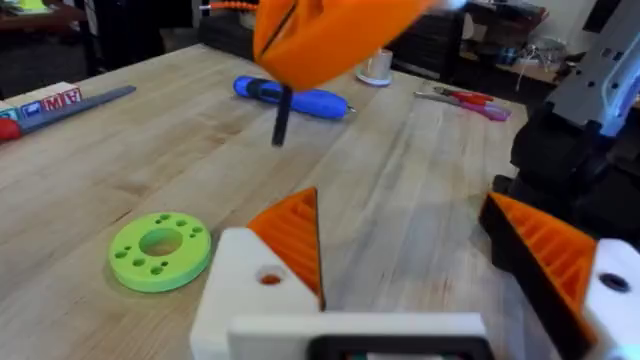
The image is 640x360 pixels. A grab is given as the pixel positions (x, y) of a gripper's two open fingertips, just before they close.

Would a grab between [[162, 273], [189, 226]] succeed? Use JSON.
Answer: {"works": false, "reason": "finger_hits_object"}

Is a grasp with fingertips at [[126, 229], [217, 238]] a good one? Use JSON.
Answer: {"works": true}

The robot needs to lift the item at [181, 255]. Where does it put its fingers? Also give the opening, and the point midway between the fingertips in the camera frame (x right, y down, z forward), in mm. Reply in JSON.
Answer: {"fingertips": [[106, 252], [159, 254]], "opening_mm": 47, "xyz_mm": [-173, 66, 344]}

